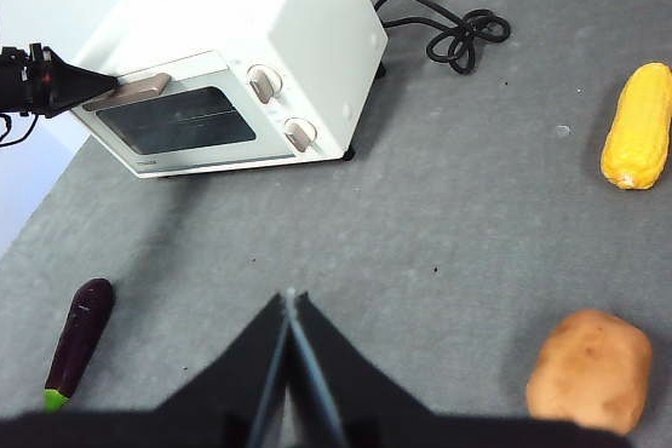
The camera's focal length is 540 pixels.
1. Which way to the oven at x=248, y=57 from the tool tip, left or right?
Easy: left.
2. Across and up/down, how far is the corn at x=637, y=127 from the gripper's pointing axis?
Move 27.4cm to the right and 3.2cm down.
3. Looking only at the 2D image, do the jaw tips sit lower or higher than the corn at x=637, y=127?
The jaw tips are lower in the 2D image.
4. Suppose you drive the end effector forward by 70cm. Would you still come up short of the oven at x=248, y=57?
no
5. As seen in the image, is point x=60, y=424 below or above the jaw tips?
In the image, point x=60, y=424 is below the jaw tips.
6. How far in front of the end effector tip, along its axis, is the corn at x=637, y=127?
Still 31.2cm.
